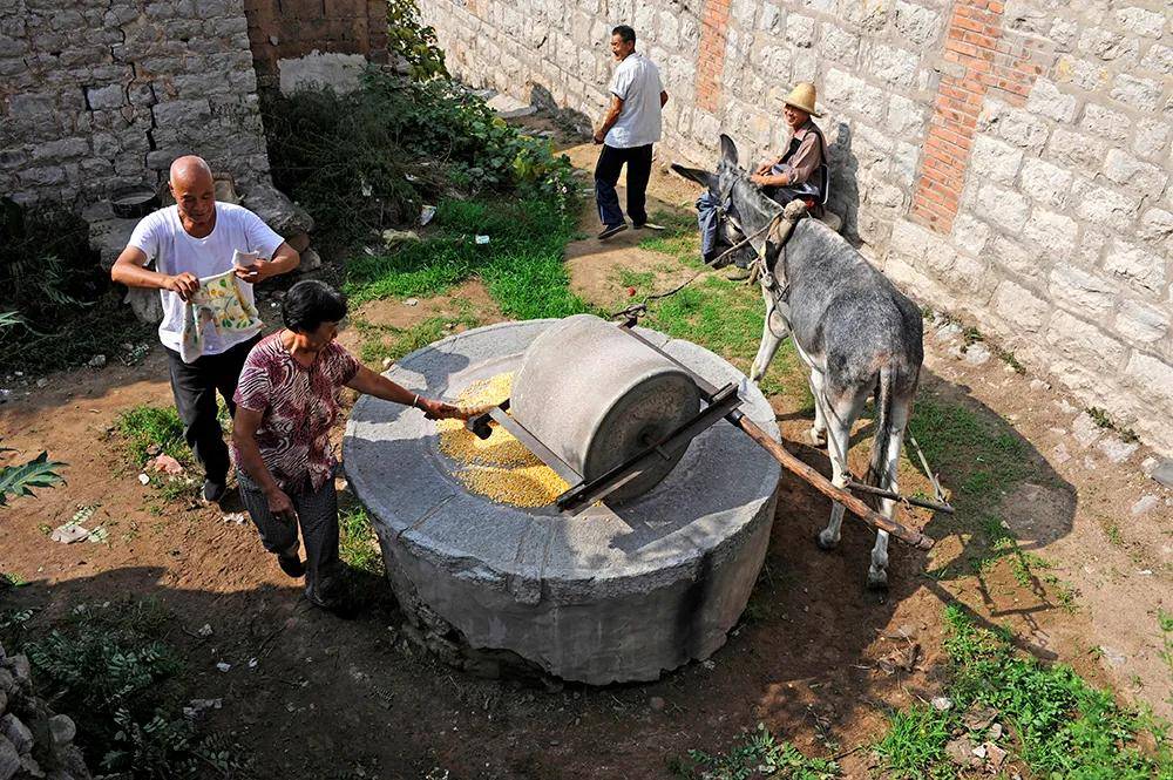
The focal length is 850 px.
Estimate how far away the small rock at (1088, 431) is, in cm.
553.1
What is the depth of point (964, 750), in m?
3.723
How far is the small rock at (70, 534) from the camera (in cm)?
478.5
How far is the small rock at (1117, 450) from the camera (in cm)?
535.2
